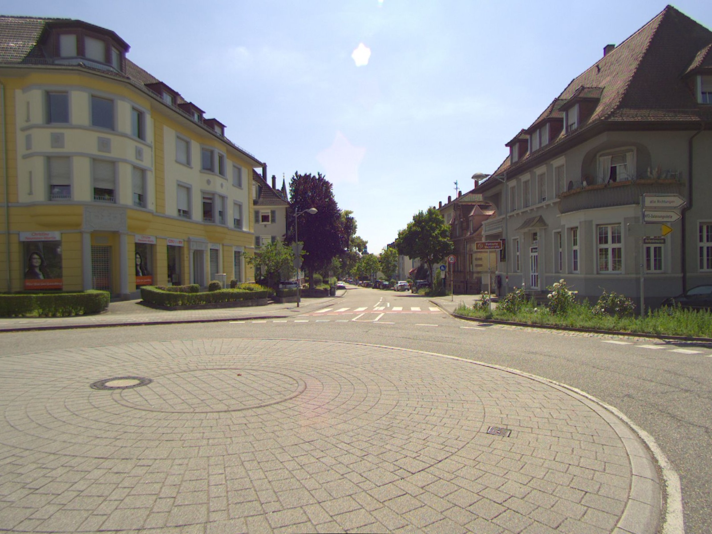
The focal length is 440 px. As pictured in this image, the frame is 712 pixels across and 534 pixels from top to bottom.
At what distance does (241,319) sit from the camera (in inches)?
601

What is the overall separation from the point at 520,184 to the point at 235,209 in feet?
73.7

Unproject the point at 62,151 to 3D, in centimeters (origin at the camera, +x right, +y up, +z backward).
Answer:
(-1396, 529, -2054)

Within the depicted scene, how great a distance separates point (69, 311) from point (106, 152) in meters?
9.16

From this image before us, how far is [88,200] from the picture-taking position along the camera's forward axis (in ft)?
68.6

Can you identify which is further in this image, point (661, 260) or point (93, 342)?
point (661, 260)

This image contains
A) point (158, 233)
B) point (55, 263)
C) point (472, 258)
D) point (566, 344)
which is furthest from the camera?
point (472, 258)

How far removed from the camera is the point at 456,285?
47289 millimetres

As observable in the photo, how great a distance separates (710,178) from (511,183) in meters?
11.6

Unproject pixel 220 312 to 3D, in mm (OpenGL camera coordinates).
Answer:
(-5581, -1783, -17894)

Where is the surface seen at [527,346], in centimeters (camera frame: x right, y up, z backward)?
(382, -171, -990)

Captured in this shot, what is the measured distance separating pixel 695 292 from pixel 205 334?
18157mm

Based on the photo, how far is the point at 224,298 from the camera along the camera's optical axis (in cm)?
2280

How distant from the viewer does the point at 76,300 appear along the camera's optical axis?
16048 millimetres

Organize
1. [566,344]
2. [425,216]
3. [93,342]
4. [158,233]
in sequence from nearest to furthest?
[93,342] < [566,344] < [158,233] < [425,216]

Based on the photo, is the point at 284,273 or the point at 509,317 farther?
the point at 284,273

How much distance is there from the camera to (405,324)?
1418cm

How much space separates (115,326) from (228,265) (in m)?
21.9

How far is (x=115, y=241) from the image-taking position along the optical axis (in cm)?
2221

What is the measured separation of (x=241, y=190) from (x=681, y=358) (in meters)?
34.3

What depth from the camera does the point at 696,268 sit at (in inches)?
812

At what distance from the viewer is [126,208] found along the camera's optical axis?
73.0 feet

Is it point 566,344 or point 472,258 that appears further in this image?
point 472,258
